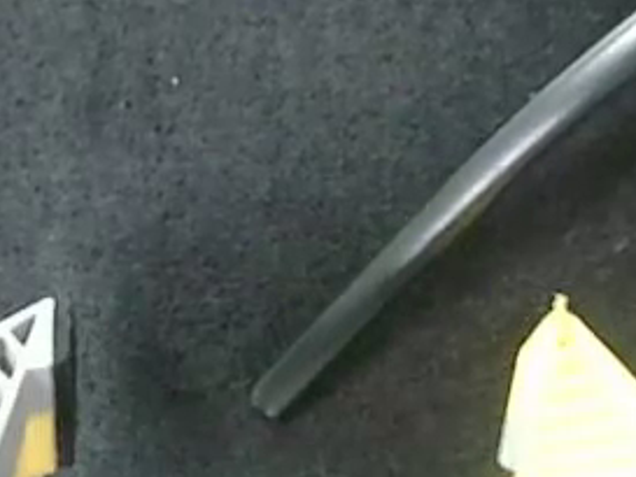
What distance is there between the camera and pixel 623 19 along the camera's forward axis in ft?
0.421

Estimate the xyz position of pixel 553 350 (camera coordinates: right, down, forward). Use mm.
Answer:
(25, 12, 121)

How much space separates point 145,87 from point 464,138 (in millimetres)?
38

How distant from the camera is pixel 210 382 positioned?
13.1cm

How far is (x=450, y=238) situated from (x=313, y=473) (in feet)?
0.108

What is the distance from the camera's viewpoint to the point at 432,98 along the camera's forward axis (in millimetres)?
129

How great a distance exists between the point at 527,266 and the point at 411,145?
0.019m

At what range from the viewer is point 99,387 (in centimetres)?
13.1

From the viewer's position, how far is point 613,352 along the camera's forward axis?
13.1 cm

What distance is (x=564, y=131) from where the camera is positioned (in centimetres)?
12.9

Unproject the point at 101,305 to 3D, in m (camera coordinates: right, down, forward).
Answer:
(-0.027, 0.009, 0.131)

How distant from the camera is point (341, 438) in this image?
132 millimetres

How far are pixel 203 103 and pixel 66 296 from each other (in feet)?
0.098

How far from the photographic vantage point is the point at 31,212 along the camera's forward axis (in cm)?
13.0

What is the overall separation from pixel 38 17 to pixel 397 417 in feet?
0.215

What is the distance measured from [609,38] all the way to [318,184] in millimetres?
37

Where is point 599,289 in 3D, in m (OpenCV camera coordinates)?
(0.032, 0.006, 0.131)

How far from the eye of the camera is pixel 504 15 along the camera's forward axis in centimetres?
12.8
